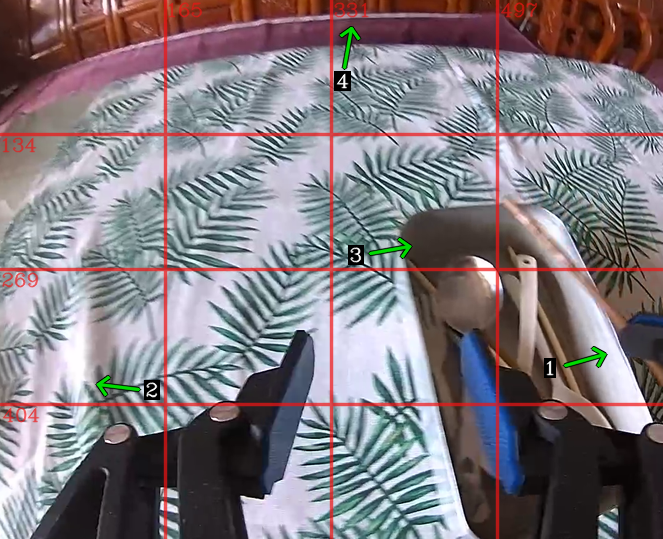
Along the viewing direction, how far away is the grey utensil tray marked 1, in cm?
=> About 18.7 cm.
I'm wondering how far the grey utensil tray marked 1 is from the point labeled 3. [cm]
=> About 15.0 cm.
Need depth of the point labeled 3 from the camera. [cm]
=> About 25.0 cm.
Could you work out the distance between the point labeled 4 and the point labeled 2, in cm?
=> About 101.1 cm.
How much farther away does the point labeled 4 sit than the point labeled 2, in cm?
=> About 64.8 cm.
